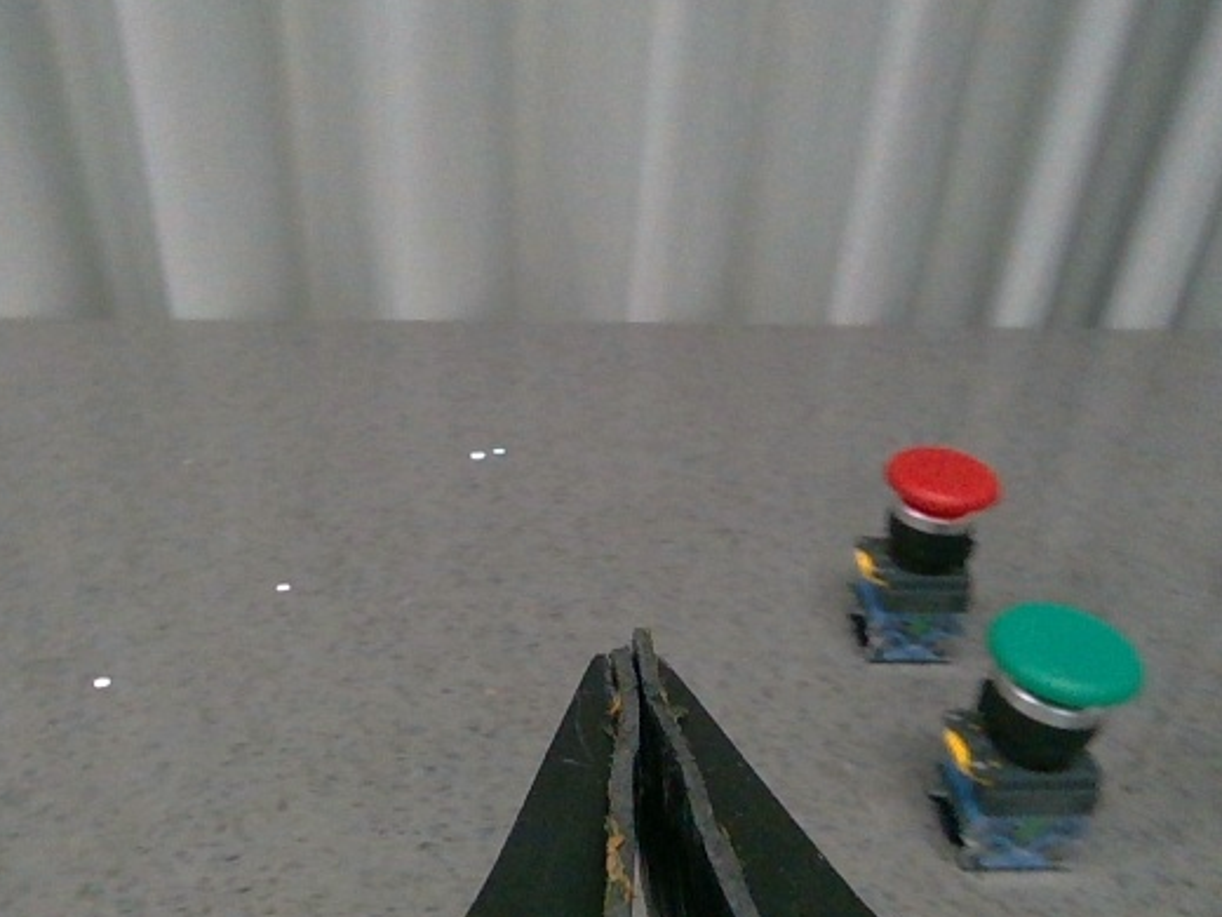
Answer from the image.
1. After spinning the image half a turn, is the green button at (1061, 654) on the left-hand side?
Yes.
2. If y counts upward from the bottom of the image, does min(y of the green button at (1061, 654), y of the red-capped button at (941, 483)) equal the y of the green button at (1061, 654)?
Yes.
